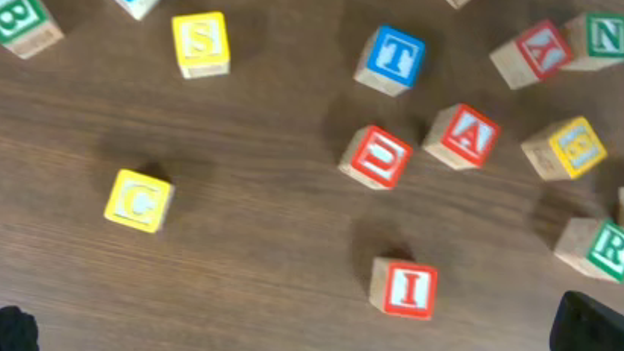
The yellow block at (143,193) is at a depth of 283 millimeters.
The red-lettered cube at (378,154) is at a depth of 299 millimeters.
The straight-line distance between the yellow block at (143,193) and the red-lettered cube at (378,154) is 141 millimeters.
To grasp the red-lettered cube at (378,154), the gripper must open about 35 millimeters.
